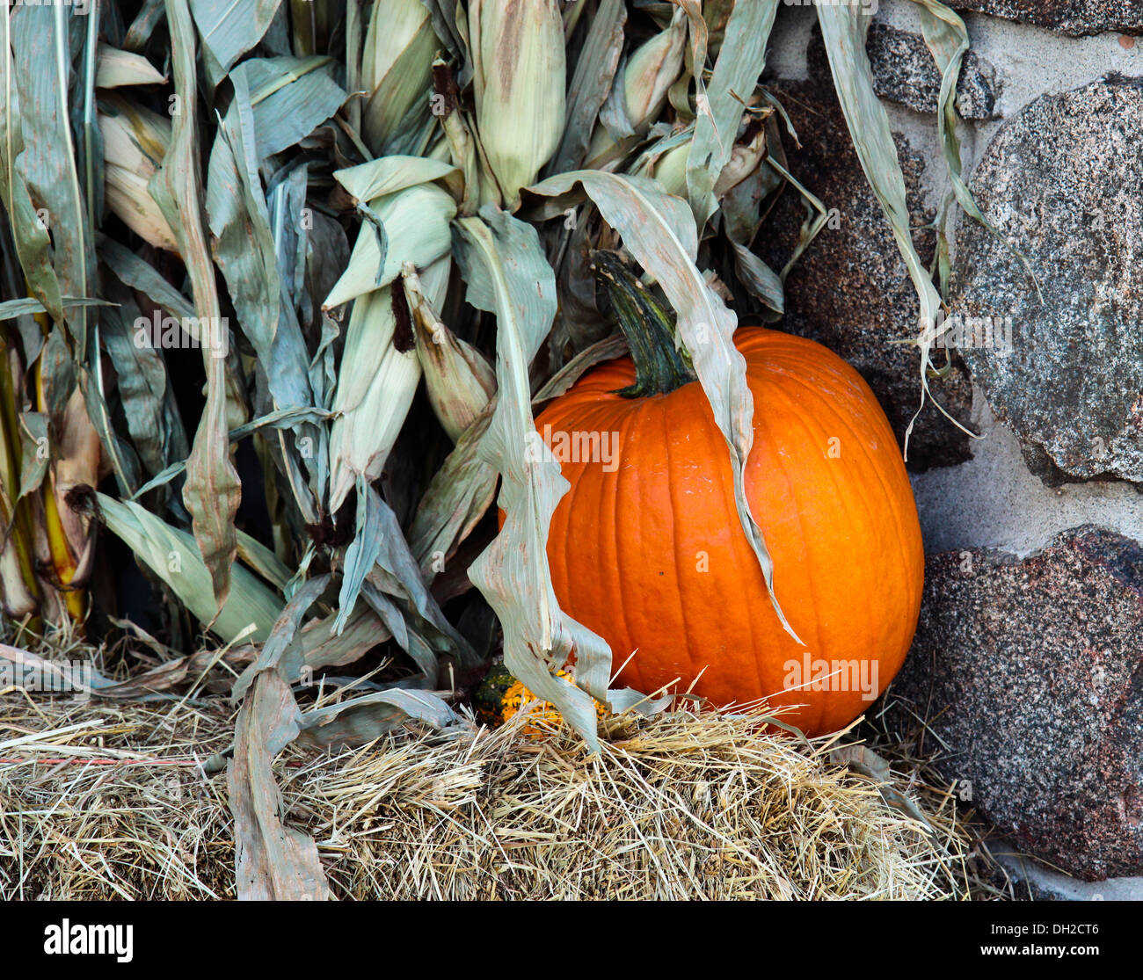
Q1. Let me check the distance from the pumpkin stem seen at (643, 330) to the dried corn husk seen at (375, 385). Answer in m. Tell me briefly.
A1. roughly 0.22 m

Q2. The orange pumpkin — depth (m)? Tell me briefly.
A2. Roughly 1.20 m.

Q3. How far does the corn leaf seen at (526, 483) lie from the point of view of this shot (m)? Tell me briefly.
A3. Estimated at 1.10 m.

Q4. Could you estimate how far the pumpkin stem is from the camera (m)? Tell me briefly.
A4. I'd say 1.28 m.

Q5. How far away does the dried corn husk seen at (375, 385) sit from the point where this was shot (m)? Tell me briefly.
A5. Maybe 1.26 m.

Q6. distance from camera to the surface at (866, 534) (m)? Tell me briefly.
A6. Estimated at 1.21 m.

